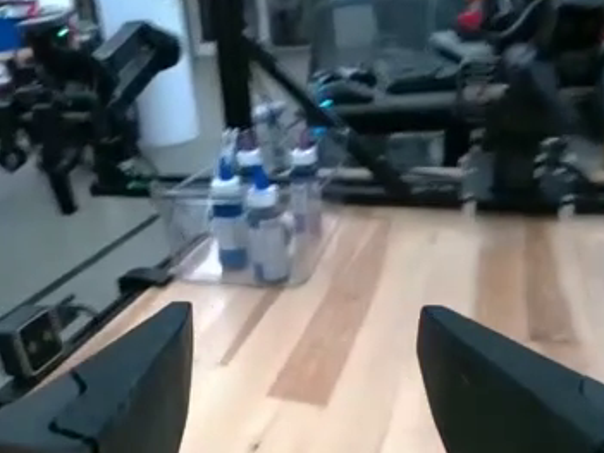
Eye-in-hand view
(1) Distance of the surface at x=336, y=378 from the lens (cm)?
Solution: 42.6 centimeters.
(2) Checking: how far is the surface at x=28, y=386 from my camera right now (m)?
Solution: 0.426 meters.
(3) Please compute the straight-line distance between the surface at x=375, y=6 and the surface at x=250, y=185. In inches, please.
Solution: 67.7 inches.
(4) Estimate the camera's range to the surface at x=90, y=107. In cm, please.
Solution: 82.0 centimeters.
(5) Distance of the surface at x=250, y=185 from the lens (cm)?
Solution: 55.1 centimeters.
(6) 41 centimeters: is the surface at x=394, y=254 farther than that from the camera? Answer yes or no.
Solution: Yes.
